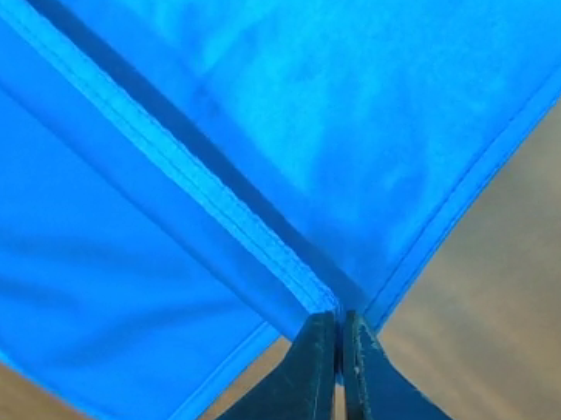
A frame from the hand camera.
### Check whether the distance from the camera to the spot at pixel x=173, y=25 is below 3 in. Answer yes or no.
No

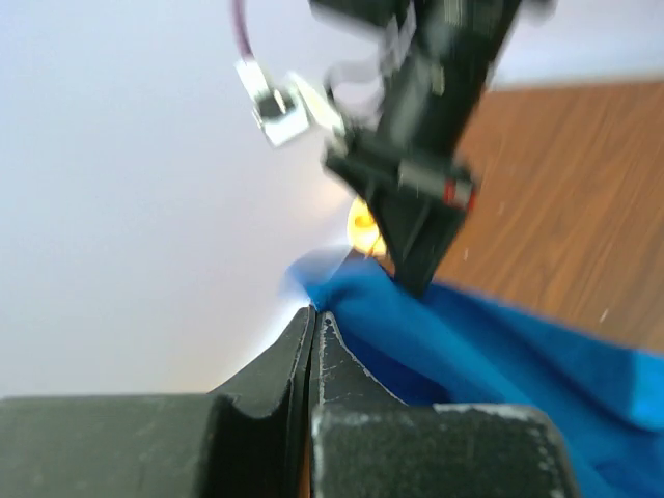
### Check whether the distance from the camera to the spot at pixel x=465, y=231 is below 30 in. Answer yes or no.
Yes

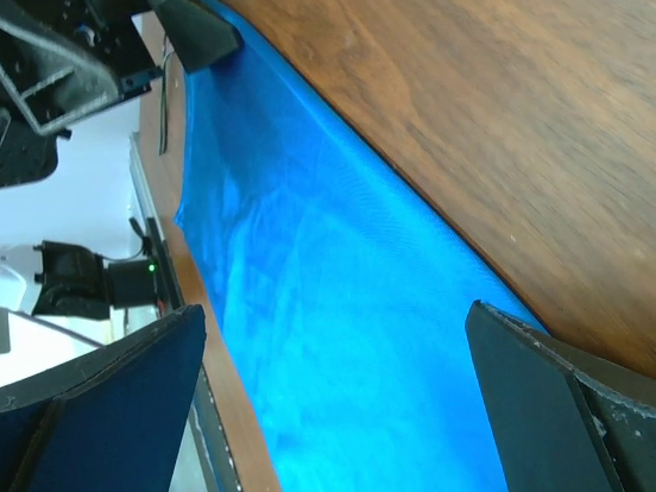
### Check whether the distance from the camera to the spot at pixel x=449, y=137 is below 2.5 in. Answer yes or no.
No

